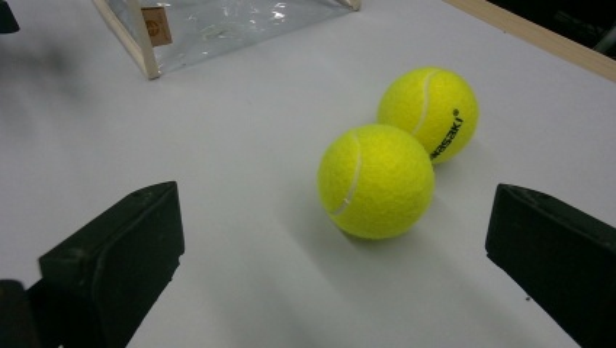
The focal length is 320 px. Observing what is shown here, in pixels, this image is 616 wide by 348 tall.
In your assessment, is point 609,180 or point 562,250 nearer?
point 562,250

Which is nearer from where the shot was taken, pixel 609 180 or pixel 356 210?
pixel 356 210

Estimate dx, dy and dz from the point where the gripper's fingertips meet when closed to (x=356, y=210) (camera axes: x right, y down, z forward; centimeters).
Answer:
(1.7, 1.3, 5.1)

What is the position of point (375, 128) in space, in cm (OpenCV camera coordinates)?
(3.8, -2.5, 17.4)

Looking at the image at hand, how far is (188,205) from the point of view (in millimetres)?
210

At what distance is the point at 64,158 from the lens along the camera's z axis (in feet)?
0.750

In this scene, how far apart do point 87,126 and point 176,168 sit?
0.290 feet

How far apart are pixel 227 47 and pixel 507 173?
27.8 centimetres

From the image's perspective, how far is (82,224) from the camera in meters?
0.199

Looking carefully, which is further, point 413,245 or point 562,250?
point 413,245

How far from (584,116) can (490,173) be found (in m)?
0.127

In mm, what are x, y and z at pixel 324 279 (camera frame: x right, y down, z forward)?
(10, 62, 185)

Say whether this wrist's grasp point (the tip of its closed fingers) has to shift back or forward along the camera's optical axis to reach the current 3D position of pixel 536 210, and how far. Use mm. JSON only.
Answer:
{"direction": "back", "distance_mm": 38}

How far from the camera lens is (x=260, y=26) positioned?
34.3cm

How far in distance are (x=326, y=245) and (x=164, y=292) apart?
9.7 centimetres

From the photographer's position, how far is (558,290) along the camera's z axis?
0.231 ft

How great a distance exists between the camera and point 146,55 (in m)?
0.267

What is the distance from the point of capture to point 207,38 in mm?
327

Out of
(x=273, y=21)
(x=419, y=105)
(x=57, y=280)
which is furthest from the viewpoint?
(x=273, y=21)

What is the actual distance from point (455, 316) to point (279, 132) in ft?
0.565

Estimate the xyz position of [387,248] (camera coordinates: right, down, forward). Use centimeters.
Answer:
(5.0, 4.7, 19.7)

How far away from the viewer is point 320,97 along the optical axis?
278 millimetres

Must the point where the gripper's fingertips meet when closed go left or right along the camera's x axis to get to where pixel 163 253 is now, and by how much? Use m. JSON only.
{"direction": "left", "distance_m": 0.044}

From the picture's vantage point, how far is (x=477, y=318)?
0.175 m

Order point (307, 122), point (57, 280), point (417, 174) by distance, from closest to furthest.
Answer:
1. point (57, 280)
2. point (417, 174)
3. point (307, 122)

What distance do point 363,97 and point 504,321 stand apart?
0.193 m

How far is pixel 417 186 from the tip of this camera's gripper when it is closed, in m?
0.068
